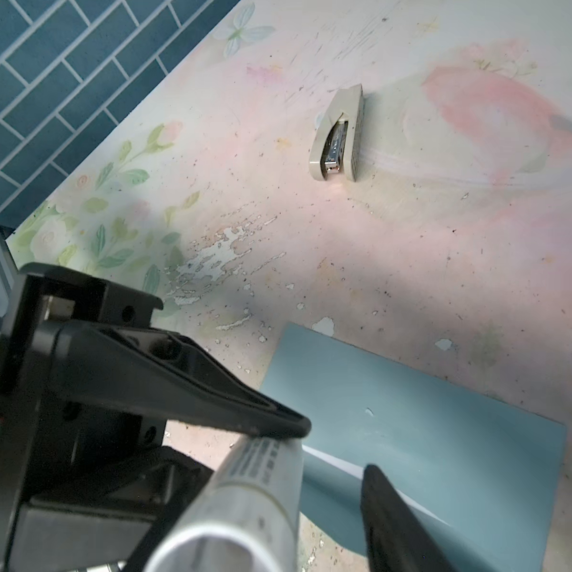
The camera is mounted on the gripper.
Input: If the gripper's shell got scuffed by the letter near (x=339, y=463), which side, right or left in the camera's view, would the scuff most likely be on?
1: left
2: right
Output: 2
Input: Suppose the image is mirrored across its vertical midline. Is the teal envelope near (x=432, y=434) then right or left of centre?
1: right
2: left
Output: 2
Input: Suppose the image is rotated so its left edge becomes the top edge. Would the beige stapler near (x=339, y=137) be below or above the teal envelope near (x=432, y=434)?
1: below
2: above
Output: 2
